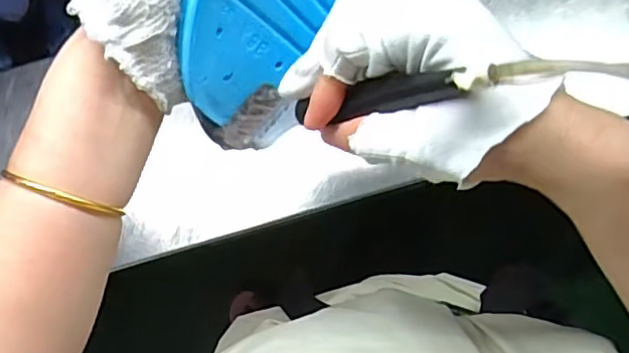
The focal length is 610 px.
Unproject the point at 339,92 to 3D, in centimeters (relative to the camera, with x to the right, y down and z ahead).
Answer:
(1.2, -3.6, 27.7)

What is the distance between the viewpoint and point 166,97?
311 mm

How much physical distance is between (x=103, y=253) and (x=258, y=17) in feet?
0.477

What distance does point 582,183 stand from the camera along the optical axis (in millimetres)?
249

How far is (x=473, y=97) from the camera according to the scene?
24.5 cm

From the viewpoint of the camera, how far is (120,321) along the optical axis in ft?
3.140

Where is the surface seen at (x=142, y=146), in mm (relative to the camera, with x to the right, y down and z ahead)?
(-88, -14, 324)

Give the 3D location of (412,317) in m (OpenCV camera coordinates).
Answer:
(0.053, 0.077, 0.321)

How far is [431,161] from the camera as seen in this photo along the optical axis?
0.812ft

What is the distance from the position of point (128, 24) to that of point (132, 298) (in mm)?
755

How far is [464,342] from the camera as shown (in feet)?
1.006

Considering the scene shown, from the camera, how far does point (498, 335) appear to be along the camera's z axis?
332 mm

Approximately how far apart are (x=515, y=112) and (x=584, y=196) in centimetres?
5.1

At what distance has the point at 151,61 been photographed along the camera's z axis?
0.301 metres

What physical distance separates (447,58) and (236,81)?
124 mm

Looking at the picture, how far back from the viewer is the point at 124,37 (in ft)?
0.955

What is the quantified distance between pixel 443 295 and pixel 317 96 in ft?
0.800
